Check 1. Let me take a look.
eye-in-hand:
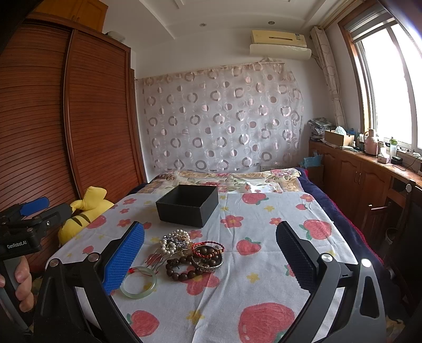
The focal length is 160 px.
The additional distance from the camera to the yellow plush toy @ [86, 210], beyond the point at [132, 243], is 54.8 centimeters.
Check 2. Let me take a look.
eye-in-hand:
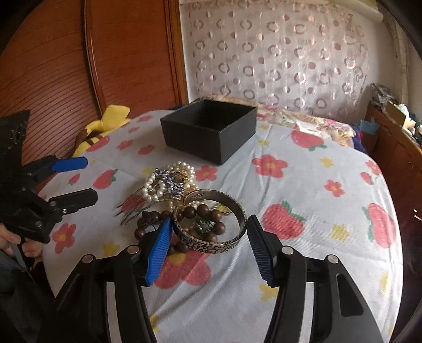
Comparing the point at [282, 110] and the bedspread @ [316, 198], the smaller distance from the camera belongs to the bedspread @ [316, 198].
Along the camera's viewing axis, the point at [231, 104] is 29.6 centimeters out.
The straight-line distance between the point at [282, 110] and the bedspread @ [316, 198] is 121.5 centimeters.
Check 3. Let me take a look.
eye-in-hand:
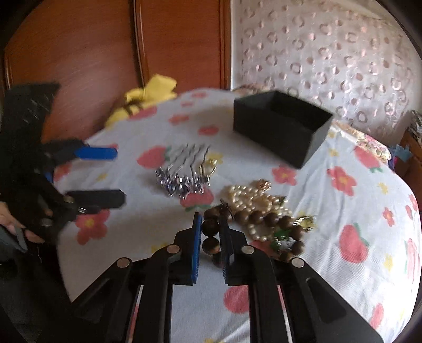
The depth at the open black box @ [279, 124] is 18.1 centimeters.
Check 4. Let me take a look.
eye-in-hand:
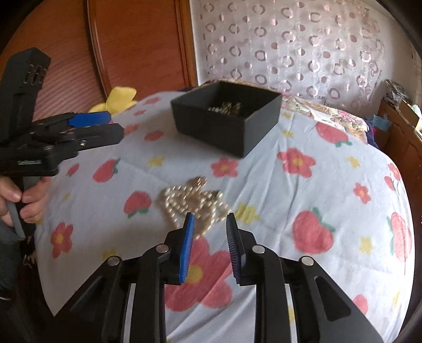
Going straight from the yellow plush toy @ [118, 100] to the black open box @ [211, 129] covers 59.1 centimeters.
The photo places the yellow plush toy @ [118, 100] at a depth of 55.5 centimeters.
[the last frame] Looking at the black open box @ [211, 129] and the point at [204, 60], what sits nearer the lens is the black open box @ [211, 129].
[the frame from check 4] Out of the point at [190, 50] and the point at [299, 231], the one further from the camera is the point at [190, 50].
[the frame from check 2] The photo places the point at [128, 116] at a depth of 89.7 centimeters.
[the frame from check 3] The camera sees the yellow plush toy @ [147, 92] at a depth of 58.3 centimeters.
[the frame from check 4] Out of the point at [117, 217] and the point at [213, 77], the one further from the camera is the point at [213, 77].
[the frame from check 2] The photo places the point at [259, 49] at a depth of 140.0 centimeters.
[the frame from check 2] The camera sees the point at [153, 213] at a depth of 16.7 centimeters.
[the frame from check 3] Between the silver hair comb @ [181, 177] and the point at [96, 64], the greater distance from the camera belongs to the point at [96, 64].
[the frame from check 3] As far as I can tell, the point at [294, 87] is 156.3 centimeters from the camera.
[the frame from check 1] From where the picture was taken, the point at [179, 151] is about 230.3 centimeters away.
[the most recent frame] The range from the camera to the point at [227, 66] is 173.8 centimeters.
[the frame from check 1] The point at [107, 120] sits 100.1 centimeters from the camera.
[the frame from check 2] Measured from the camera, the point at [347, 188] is 18.3 centimeters away.
